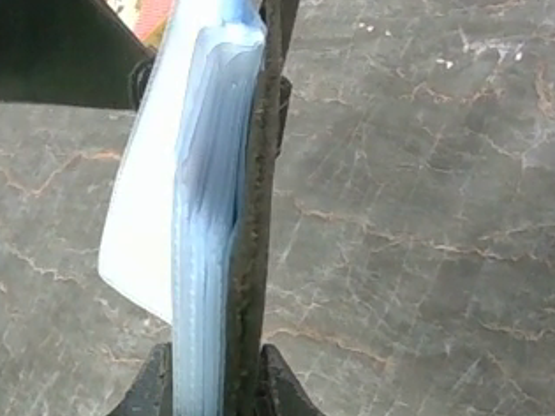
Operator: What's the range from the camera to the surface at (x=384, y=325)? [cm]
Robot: 28.6 cm
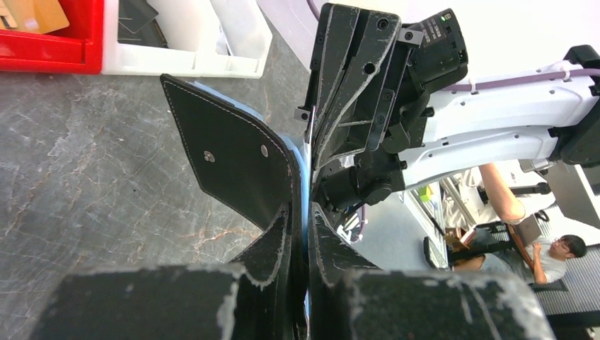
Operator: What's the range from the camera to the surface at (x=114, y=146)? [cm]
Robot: 29.0 cm
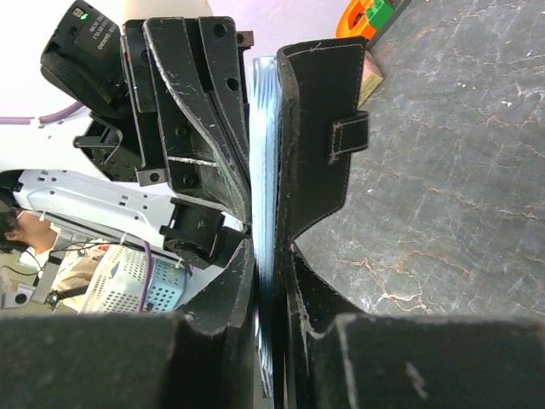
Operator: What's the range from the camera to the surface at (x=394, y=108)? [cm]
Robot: 41.4 cm
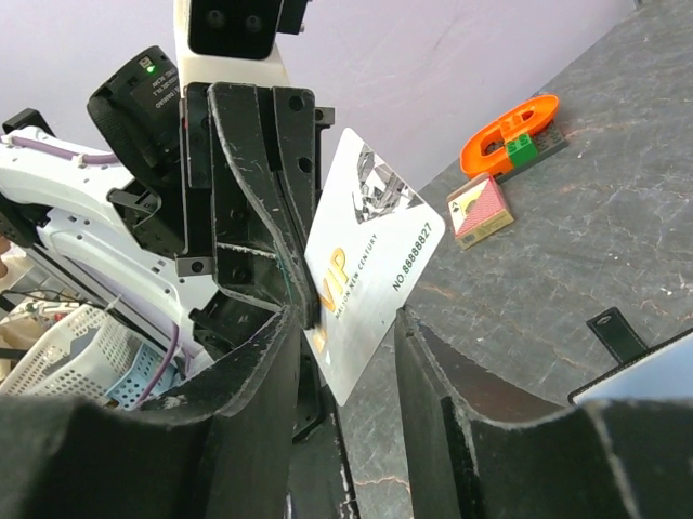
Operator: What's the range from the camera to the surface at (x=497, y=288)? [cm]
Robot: 45.3 cm
